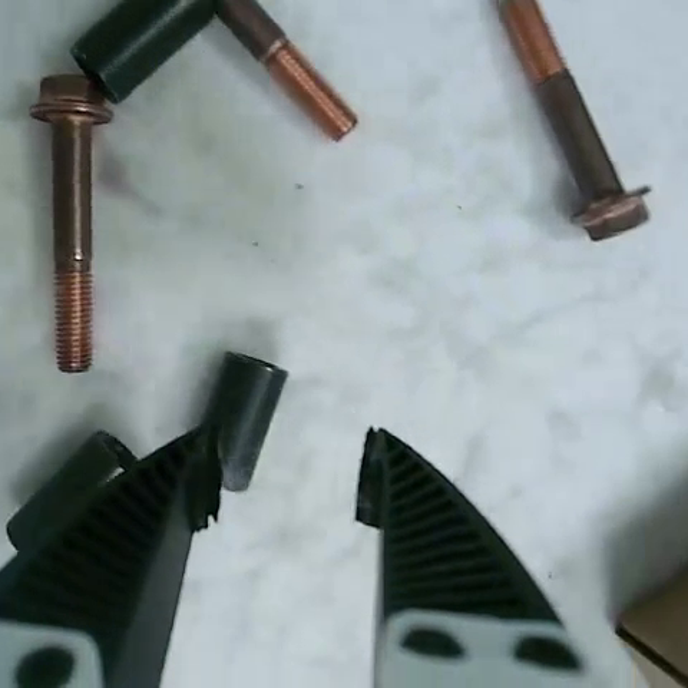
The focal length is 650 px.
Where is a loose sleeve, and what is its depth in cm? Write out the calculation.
Position in the image: (252, 416)
Edge pixels: (205, 411), (267, 432)
Size in the image = √((267 - 205)² + (432 - 411)²) = 65 px
Actual size ≈ 1.7 cm
Distance = focal length × actual size / size in the image = 650 × 1.7 / 65 = 17.0 cm
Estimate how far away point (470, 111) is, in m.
0.171
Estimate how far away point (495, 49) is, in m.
0.170
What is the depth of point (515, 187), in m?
0.174
